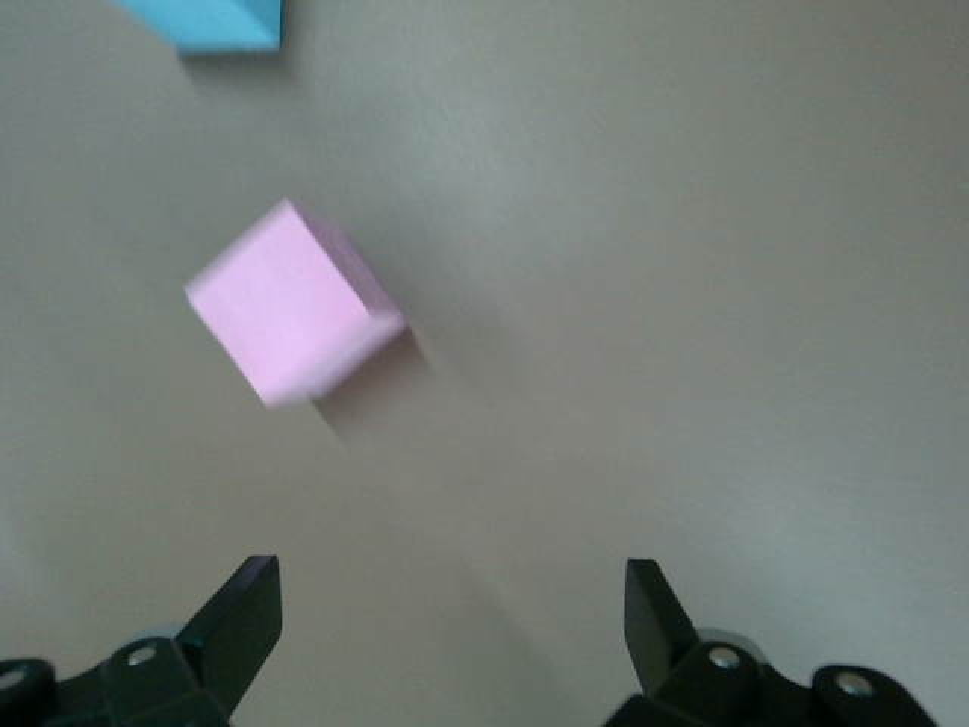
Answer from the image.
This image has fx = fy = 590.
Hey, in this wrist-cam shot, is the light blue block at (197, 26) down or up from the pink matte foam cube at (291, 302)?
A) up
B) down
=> A)
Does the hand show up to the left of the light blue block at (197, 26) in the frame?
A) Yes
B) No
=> B)
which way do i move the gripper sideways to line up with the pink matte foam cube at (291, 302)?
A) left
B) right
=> A)
